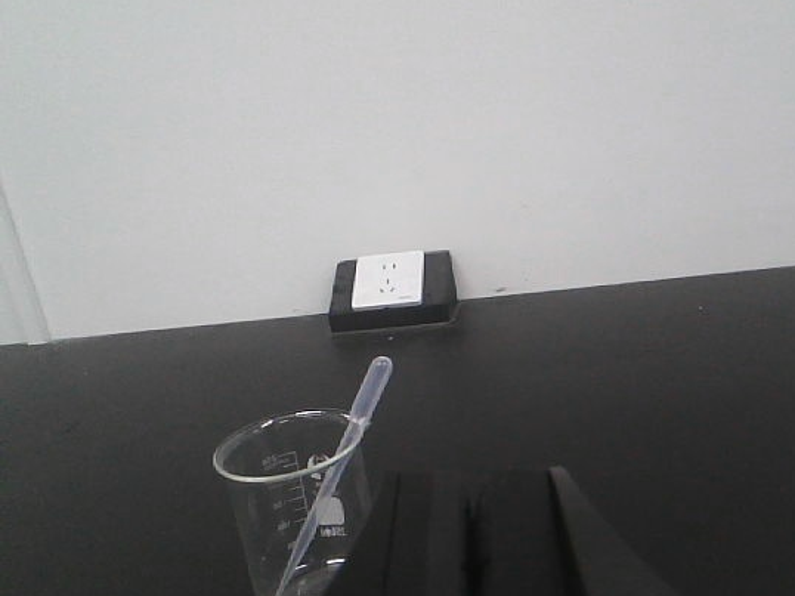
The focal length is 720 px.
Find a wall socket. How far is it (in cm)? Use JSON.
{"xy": [389, 278], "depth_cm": 87.3}
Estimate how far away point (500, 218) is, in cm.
88.3
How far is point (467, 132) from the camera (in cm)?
85.2
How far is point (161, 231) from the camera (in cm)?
92.0
